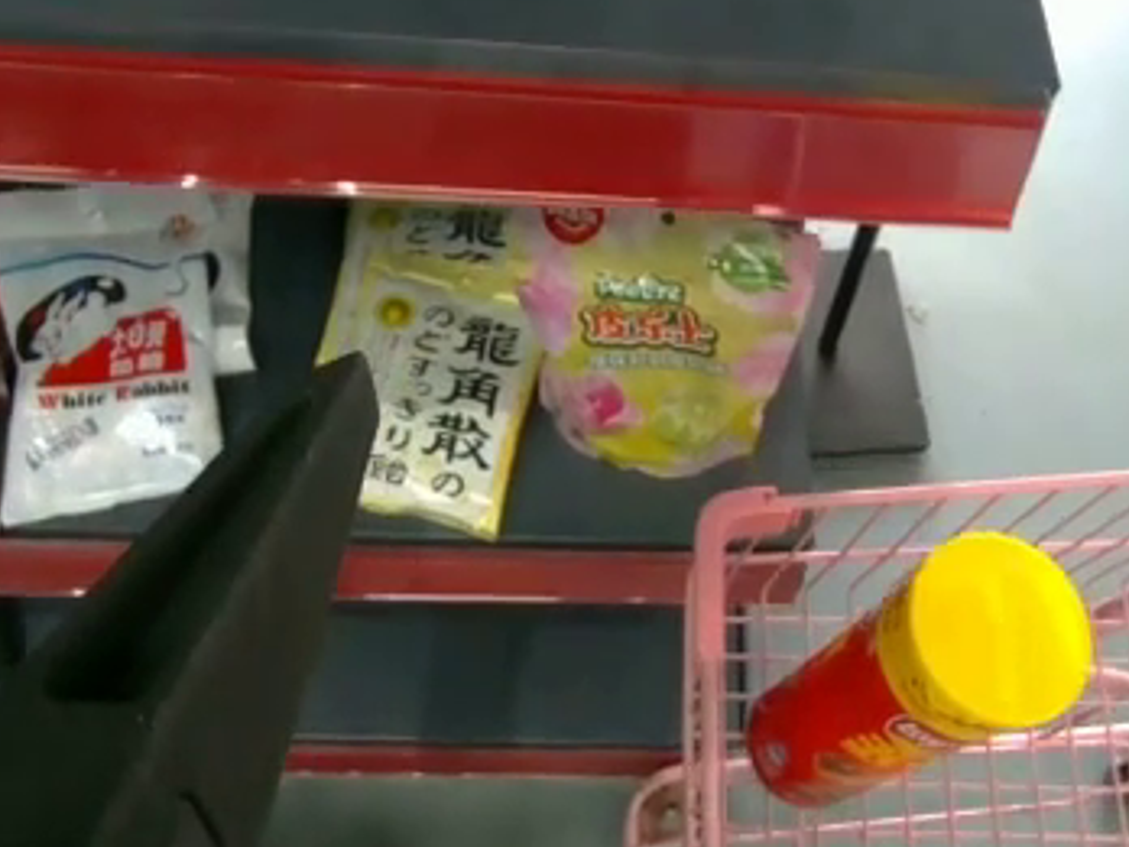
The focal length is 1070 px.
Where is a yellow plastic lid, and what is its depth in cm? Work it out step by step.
Pixel: (1000, 618)
Edges: (1000, 537), (1000, 731)
Size in pixels = 731 - 537 = 194 px
True size ~ 6.7 cm
Distance from the camera = focal length * true size / size in pixels = 1070 * 6.7 / 194 = 37.0 cm
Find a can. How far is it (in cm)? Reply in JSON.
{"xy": [955, 666], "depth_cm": 36.1}
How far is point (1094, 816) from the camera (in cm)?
110.5
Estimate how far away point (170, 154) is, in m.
0.323
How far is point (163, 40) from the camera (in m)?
0.309
